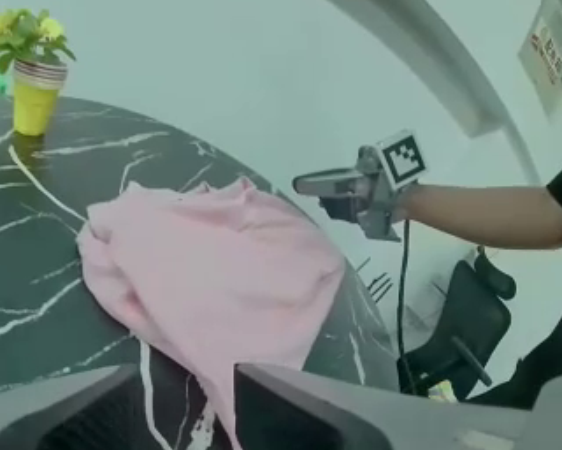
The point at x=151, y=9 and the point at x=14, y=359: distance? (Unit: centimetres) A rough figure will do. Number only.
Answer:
103
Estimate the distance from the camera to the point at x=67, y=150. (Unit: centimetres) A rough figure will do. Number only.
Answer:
28
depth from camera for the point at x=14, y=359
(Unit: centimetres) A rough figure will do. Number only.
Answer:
9
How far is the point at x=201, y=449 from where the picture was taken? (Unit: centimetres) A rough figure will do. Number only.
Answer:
14
